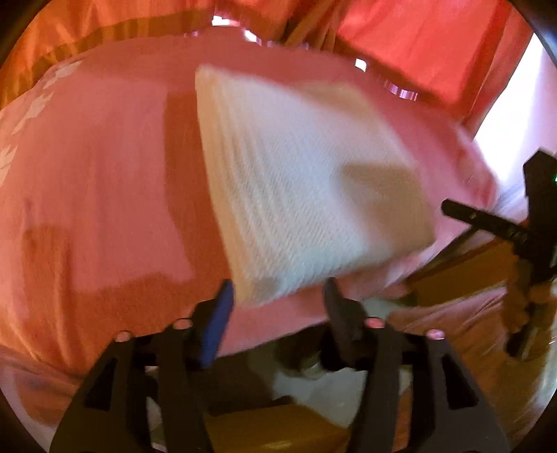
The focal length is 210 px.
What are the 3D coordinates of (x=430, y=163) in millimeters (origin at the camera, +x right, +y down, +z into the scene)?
(386, -168, 427)

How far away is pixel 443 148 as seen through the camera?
51.7cm

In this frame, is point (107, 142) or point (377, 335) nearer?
point (377, 335)

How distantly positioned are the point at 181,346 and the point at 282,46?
2.007 ft

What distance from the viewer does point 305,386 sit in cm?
53.8

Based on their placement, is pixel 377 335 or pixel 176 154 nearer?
pixel 377 335

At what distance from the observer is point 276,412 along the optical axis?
1.113 feet

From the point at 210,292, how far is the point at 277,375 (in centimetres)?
50.3

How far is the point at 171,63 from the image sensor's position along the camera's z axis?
278mm

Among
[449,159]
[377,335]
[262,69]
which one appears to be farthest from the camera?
[449,159]

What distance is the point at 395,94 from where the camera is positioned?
534 millimetres

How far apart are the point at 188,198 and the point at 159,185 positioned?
37 millimetres

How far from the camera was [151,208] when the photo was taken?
0.635ft

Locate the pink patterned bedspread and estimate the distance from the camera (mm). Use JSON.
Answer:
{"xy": [97, 181], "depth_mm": 177}

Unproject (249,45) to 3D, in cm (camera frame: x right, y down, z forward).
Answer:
(-7.0, -44.3, 37.3)

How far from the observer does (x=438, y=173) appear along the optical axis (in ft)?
1.402

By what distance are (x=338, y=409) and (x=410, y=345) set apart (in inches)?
30.06

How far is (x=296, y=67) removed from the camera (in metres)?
0.391

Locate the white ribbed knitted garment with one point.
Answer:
(299,194)
